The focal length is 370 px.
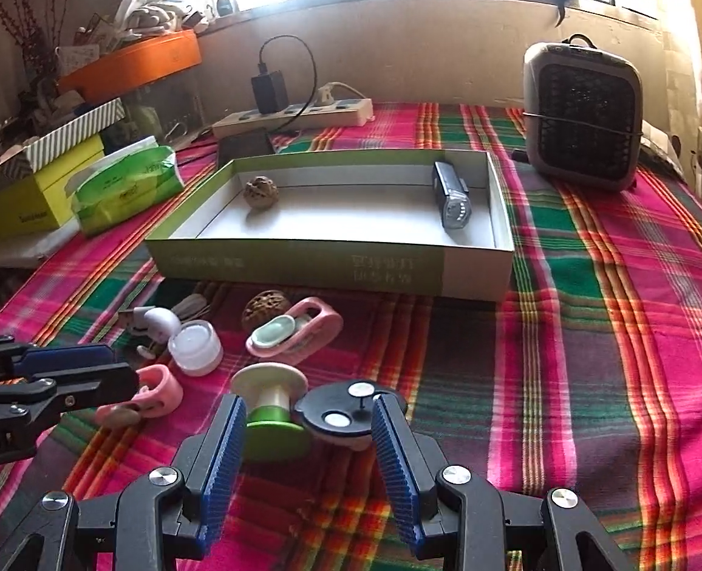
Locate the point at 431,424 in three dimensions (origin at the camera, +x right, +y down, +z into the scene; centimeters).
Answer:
(3.6, 5.9, 15.3)

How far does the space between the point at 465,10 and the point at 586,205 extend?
1.406ft

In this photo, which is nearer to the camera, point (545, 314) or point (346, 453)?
point (346, 453)

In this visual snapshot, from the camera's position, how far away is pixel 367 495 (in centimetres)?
13.0

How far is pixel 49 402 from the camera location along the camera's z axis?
0.339 ft

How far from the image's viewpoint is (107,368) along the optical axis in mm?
140

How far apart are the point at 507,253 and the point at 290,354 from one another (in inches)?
4.79

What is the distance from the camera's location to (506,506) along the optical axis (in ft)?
0.23

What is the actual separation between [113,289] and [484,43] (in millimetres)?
638

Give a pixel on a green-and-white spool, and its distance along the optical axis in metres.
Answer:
(269, 410), 0.133 metres

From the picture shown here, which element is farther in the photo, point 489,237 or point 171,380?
point 489,237

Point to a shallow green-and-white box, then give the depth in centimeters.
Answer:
[308,261], 21.6 centimeters

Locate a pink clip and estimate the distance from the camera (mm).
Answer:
(150, 392), 158 mm

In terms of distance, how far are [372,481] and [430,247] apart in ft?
0.38

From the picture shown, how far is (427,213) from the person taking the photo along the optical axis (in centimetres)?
28.2

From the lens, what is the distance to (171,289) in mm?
251

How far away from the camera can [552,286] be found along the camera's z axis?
0.671 feet

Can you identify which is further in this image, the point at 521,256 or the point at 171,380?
the point at 521,256

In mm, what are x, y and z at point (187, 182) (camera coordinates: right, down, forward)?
(-196, -130, 416)

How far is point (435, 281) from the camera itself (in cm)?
20.2
